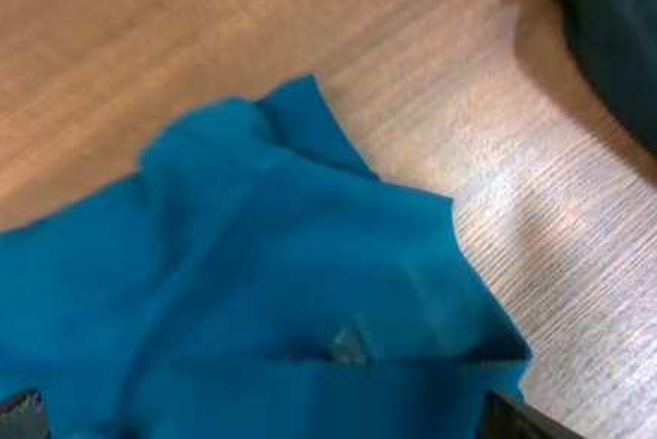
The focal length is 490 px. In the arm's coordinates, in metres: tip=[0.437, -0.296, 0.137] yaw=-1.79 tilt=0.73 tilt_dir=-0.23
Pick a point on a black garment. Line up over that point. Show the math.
Black garment: at (651, 30)
Where the gripper would land: (259, 395)
Offset right in the picture ≈ 0.216 m
Offset up in the picture ≈ 0.197 m
Picture right, in the arm's axes = (cos(yaw), sin(yaw)) = (cos(-1.79), sin(-1.79)) = (-0.217, -0.976)
Picture up, in the arm's axes = (-sin(yaw), cos(yaw)) = (0.976, -0.217)
Move = offset right · picture right + offset up · picture up = 0.216 · (-0.217, -0.976) + 0.197 · (0.976, -0.217) = (0.145, -0.254) m
Goal = tip + move = (0.437, -0.296) + (0.145, -0.254) = (0.582, -0.550) m
Distance to move = √(0.145² + (-0.254)²) = 0.292 m
Lined up before moving (within 0.02 m)? 0.292 ≥ 0.02, so no
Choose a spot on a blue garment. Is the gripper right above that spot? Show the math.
Blue garment: at (160, 306)
Where the gripper would land: (259, 395)
Offset right in the picture ≈ -0.048 m
Offset up in the picture ≈ 0.040 m
Picture right, in the arm's axes = (cos(yaw), sin(yaw)) = (cos(-1.79), sin(-1.79)) = (-0.217, -0.976)
Picture up, in the arm's axes = (-sin(yaw), cos(yaw)) = (0.976, -0.217)
Move = offset right · picture right + offset up · picture up = -0.048 · (-0.217, -0.976) + 0.040 · (0.976, -0.217) = (0.049, 0.038) m
Goal = tip + move = (0.437, -0.296) + (0.049, 0.038) = (0.486, -0.258) m
Distance to move = √(0.049² + 0.038²) = 0.062 m
Lined up (within 0.02 m)? 0.062 ≥ 0.02, so no
